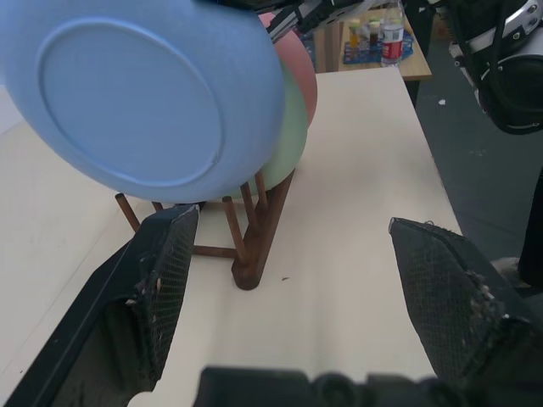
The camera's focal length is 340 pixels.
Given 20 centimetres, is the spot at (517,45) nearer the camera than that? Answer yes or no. No
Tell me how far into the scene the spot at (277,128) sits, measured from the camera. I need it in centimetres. Approx. 20.4 centimetres
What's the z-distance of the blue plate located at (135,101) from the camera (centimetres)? Approx. 17.4 centimetres
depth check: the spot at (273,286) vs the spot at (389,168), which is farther The spot at (389,168)
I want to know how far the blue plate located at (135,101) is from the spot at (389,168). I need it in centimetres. Approx. 30.5 centimetres
